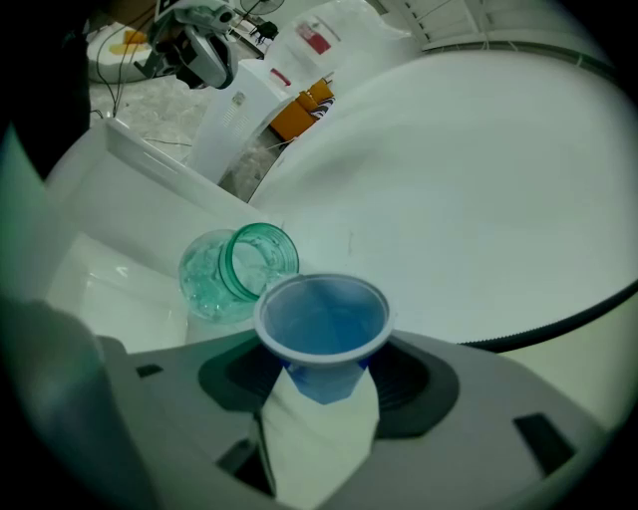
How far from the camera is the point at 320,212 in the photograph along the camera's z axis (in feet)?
1.028

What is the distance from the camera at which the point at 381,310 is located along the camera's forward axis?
0.260ft

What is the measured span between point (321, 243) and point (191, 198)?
11.54 inches

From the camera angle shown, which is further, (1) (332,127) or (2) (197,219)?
(1) (332,127)

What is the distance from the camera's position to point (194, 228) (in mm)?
255

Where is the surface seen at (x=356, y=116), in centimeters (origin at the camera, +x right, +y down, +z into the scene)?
(17.3, -68.3, 59.0)

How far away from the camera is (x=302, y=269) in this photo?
0.853ft

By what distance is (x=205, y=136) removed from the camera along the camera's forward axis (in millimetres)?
597

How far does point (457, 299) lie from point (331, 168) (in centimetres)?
41.7

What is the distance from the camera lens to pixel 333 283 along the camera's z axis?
0.329 ft

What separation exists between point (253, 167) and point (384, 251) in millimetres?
1606

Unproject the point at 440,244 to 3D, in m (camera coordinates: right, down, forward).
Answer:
(0.125, -0.008, 0.135)

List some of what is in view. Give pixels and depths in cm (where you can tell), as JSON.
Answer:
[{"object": "blue cup", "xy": [322, 322], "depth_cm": 10.4}, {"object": "green jar", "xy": [237, 272]}]

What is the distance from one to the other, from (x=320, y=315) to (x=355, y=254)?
11.8 cm

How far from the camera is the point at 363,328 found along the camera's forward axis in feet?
0.307

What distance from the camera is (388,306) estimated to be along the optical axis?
7.4 centimetres

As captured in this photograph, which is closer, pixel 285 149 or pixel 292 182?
pixel 292 182

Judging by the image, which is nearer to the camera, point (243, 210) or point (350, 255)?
point (350, 255)
